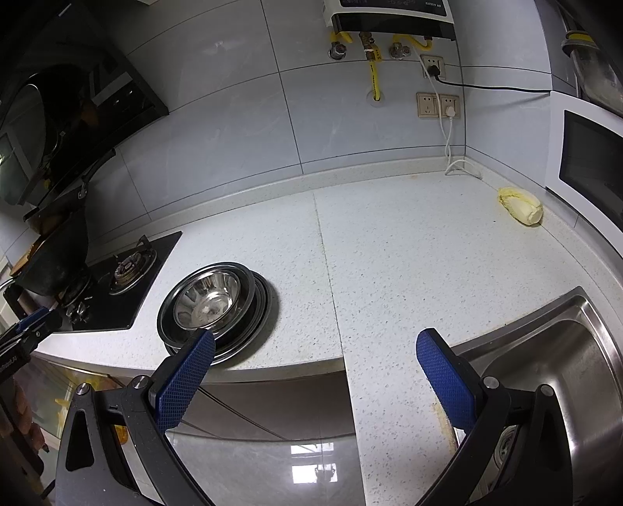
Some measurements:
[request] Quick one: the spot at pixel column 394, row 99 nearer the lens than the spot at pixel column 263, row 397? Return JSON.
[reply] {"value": false}
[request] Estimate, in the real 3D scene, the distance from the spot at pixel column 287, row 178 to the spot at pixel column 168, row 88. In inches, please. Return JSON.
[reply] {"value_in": 18.3}
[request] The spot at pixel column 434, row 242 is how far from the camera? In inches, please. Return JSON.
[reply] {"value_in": 15.8}
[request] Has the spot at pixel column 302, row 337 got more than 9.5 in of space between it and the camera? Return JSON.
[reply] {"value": true}
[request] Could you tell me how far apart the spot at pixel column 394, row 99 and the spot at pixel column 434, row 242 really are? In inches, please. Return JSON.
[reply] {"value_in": 16.9}
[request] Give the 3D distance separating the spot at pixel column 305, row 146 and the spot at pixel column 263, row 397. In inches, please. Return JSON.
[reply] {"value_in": 24.1}
